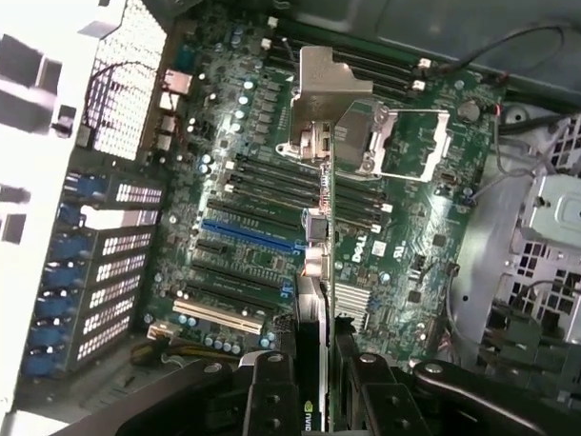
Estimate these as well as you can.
In terms of distance to the camera, which is greater: the spot at pixel [93, 318] or the motherboard at [266, 141]?
1. the spot at pixel [93, 318] 2. the motherboard at [266, 141]
-> 2
Tell me the distance between the camera and the cpu socket at [399, 141].
1. 20.0 inches 2. 14.0 inches
-> 2
Looking at this photo, what's the depth of the spot at pixel [578, 148]?
1. 24.1 inches 2. 13.0 inches 3. 44.8 inches
-> 2
what's the real distance the cpu socket at [399, 141] to the motherboard at [266, 141]
1. 3.1 inches 2. 5.0 inches
-> 2
Which is at a greater distance from the camera, the spot at pixel [556, 148] or the spot at pixel [113, 63]?
1. the spot at pixel [113, 63] 2. the spot at pixel [556, 148]
-> 2
Please tell me the depth of the spot at pixel [7, 15] as seen from the camera.
1. 27.3 inches 2. 15.1 inches
-> 2
In this picture, how far from the camera is the spot at pixel [210, 105]?
1. 14.2 inches 2. 26.2 inches
-> 1
How much distance lies between the spot at pixel [556, 148] and the spot at pixel [7, 15], point to point?
1. 12.0 inches 2. 6.5 inches 3. 3.5 inches 4. 22.2 inches
-> 4
